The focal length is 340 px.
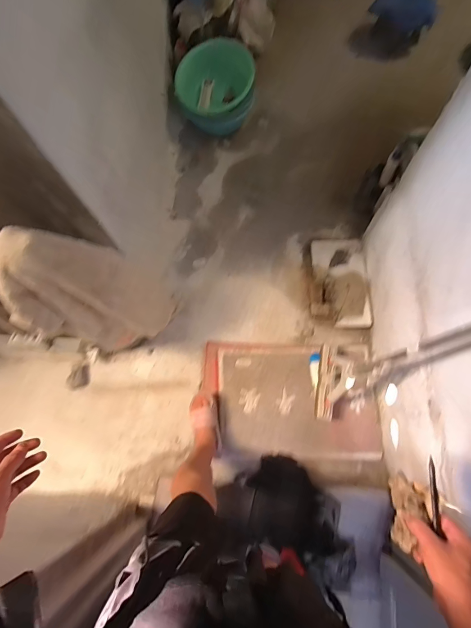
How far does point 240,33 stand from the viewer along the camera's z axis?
168.9 cm

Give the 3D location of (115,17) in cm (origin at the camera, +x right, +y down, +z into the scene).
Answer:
(-33.8, -83.0, 94.1)

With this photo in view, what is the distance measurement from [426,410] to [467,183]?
57.7 cm

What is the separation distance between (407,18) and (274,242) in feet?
4.62

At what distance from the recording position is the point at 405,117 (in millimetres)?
1684

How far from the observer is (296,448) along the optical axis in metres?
1.21

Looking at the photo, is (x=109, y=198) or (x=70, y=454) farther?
(x=70, y=454)

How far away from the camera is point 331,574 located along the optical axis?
3.331 ft

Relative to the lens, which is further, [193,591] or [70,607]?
[70,607]

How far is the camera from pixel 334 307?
1.35 metres

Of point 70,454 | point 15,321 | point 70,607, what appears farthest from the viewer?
point 70,454

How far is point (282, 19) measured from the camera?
1.95 metres

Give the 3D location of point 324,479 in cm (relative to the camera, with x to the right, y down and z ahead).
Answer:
(31.2, 57.8, 117.2)

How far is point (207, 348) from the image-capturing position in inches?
52.10

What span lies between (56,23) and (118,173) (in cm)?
35.5

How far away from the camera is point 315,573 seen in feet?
3.33

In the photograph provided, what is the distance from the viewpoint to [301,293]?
4.575 feet

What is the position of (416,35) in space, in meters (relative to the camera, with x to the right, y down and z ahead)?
(0.934, -1.436, 1.731)

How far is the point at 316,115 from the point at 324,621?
194.3cm

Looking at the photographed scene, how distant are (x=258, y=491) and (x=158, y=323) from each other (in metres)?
0.68

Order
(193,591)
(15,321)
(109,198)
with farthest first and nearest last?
(109,198) → (15,321) → (193,591)

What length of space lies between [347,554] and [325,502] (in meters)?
0.15
